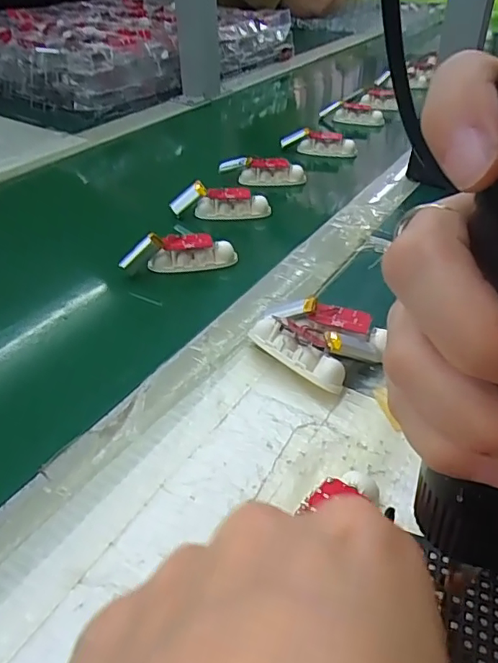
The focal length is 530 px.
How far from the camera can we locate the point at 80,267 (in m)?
0.912

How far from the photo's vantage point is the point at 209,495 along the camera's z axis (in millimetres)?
237

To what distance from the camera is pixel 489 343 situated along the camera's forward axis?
4.12 inches

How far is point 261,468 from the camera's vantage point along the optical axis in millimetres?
248

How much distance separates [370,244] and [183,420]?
9.07 inches

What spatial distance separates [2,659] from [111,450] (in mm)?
94

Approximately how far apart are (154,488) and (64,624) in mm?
63

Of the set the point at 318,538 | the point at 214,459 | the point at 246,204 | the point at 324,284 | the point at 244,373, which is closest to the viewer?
the point at 318,538

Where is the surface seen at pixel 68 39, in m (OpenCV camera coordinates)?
(-0.243, -0.393, 0.725)

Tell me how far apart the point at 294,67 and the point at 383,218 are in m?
0.672

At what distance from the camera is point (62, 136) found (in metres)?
0.633

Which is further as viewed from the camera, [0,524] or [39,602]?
[0,524]

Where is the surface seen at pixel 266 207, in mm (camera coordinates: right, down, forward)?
(16, -111, 477)

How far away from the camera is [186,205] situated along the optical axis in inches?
18.45

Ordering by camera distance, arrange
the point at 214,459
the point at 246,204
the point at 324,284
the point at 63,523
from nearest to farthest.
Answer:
the point at 63,523 → the point at 214,459 → the point at 324,284 → the point at 246,204

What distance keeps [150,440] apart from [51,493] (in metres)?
0.050

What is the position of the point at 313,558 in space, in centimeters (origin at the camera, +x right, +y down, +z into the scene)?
(1.0, 3.7, 8.6)

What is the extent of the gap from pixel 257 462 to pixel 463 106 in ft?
0.608

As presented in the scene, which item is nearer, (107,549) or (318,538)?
(318,538)

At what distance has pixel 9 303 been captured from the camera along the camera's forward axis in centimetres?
94.3

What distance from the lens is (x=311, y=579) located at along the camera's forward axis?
0.267ft

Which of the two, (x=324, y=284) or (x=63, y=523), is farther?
(x=324, y=284)

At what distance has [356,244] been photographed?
422 mm
